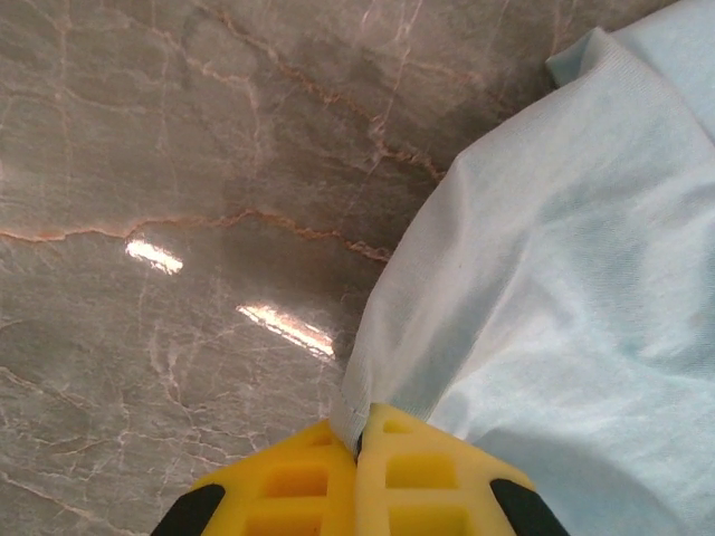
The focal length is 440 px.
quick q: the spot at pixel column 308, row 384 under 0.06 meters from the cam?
No.

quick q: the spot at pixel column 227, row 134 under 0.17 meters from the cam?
Yes.

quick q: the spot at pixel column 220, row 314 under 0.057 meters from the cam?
No.

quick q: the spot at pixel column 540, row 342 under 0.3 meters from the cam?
Yes.

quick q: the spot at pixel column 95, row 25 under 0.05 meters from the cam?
No.

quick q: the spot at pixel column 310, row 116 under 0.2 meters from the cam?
Yes.

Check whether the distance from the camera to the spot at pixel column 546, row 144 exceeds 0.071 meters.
Yes.

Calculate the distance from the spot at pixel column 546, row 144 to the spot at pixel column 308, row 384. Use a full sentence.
The estimated distance from the spot at pixel column 308, row 384 to the spot at pixel column 546, row 144 is 0.094 meters.

